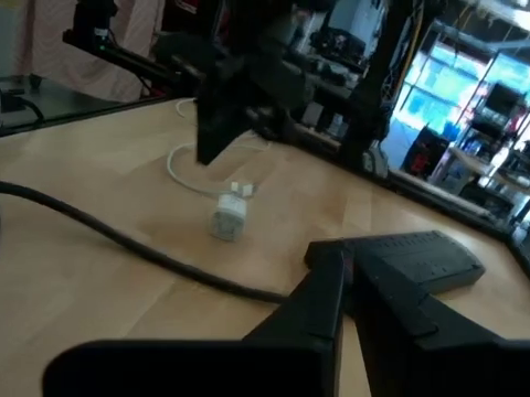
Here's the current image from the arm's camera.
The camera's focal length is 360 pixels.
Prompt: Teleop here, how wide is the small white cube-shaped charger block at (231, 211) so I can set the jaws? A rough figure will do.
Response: 3 cm

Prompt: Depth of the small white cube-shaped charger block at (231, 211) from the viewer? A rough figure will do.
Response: 36 cm

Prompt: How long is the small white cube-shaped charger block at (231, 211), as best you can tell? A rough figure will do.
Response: 5 cm

